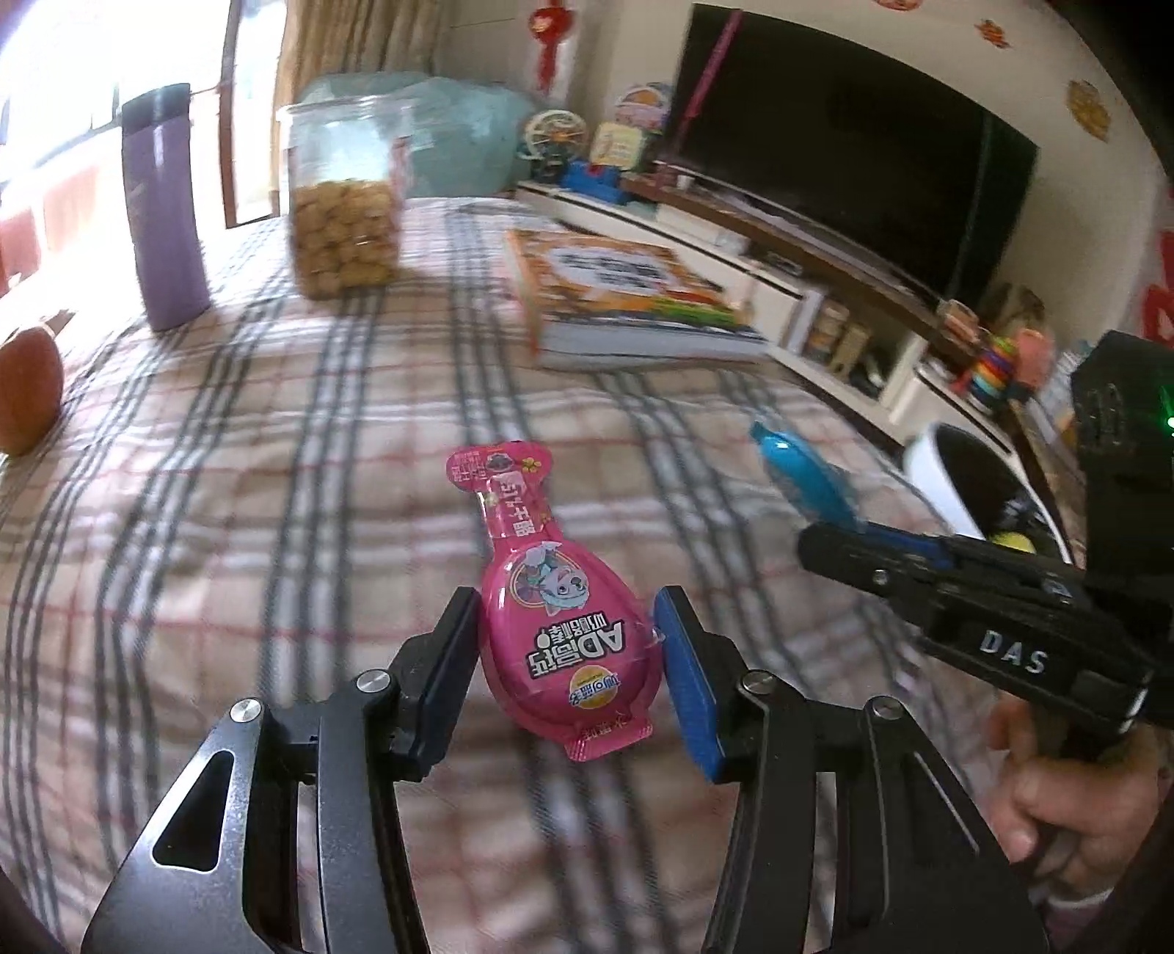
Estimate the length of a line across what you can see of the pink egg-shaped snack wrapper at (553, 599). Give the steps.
Real size ~ 3.8 cm
Edge pixels: (481, 613), (627, 586)
Size in pixels = sqrt((627 - 481)**2 + (613 - 586)**2) = 148 px
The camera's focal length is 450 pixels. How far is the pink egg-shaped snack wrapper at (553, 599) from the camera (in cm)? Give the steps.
Depth = focal length * real size / size in pixels = 450 * 3.8 / 148 = 11.6 cm
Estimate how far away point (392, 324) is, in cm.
25.8
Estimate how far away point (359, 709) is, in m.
0.066
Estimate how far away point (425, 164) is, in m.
1.222
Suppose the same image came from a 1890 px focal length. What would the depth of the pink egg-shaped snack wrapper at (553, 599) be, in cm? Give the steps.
Depth = focal length * real size / size in pixels = 1890 * 3.8 / 148 = 48.5 cm
